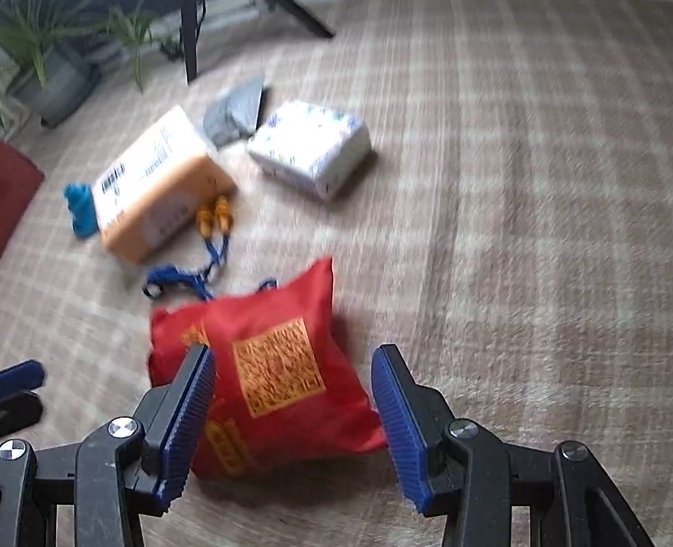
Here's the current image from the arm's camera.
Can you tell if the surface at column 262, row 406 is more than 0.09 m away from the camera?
yes
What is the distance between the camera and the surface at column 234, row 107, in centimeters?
30.8 cm
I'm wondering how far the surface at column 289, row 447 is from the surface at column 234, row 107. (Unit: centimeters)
27.4 cm
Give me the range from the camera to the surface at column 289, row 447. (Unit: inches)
6.3 in
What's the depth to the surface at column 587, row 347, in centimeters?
16.6 cm
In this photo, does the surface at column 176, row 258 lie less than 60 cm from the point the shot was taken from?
yes
